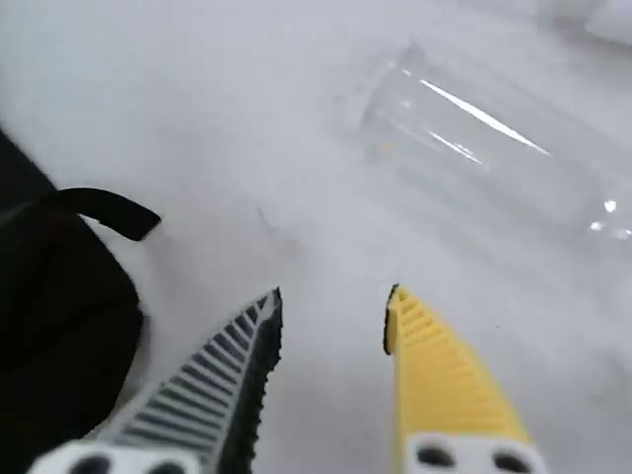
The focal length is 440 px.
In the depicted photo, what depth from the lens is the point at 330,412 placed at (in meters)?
0.24

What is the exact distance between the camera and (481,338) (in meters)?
0.20

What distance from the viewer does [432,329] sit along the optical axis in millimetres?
112

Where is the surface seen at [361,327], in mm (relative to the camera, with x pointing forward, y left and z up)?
(222, -22, -44)

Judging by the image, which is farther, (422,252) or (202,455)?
(422,252)

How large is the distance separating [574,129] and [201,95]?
0.17 m

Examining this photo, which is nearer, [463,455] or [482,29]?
[463,455]

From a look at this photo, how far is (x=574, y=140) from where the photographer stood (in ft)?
0.54

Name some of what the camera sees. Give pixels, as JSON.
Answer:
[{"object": "clear bottle", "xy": [484, 148]}]

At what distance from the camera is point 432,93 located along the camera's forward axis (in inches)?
7.22

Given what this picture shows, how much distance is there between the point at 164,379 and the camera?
93mm

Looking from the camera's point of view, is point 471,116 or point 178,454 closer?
point 178,454

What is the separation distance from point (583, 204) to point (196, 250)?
193mm

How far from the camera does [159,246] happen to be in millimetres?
269

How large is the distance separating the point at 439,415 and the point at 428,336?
0.083 feet

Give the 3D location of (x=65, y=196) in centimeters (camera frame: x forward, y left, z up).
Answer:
(27.0, 15.2, 2.5)

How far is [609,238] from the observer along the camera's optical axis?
0.17 meters

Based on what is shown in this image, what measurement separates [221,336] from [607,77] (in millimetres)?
157
